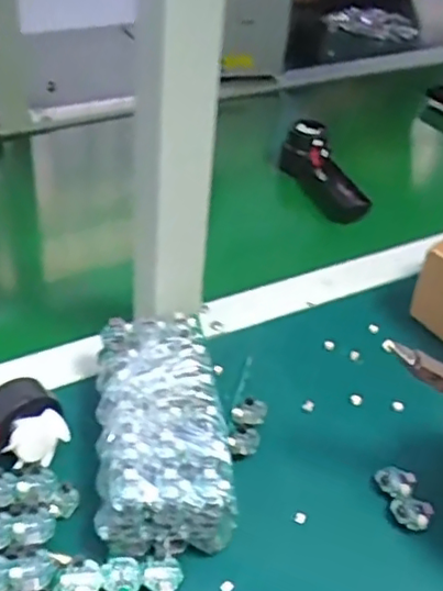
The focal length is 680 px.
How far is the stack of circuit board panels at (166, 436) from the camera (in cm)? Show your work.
Edge pixels: (157, 318), (167, 554)
Real size ≈ 16.2 cm
Size in pixels = √((167 - 157)² + (554 - 318)²) = 236 px
Distance = focal length × real size / size in pixels = 680 × 16.2 / 236 = 46.7 cm
